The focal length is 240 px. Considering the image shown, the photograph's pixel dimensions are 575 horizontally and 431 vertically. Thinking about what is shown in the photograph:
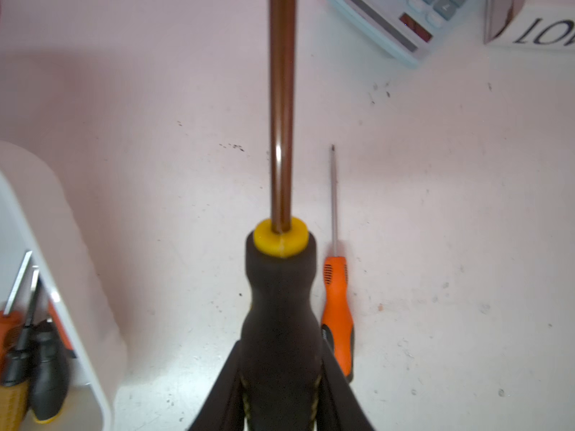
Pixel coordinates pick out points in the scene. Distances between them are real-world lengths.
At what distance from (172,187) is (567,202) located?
15.04 inches

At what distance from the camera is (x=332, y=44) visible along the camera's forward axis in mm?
247

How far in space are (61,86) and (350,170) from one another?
1.039ft

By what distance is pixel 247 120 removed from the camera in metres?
0.246

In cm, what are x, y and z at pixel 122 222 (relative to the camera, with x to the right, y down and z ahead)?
(-16.8, 0.6, 24.4)

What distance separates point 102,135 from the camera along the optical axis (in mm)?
251

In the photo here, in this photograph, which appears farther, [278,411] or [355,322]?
[355,322]

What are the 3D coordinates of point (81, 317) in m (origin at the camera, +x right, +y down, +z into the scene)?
(-0.146, 0.067, 0.170)

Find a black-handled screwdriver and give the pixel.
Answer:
[279, 299]

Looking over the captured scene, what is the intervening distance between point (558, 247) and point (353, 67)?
0.252 metres

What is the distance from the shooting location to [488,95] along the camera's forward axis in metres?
0.239

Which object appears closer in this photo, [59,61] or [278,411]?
[278,411]

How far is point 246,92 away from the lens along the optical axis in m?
0.248

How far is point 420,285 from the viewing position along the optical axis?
231 mm

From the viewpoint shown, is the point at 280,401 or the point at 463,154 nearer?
the point at 280,401

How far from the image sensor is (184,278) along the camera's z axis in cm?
23.8

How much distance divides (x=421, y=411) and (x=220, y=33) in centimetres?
39.8

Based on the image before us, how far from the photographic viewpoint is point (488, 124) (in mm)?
238
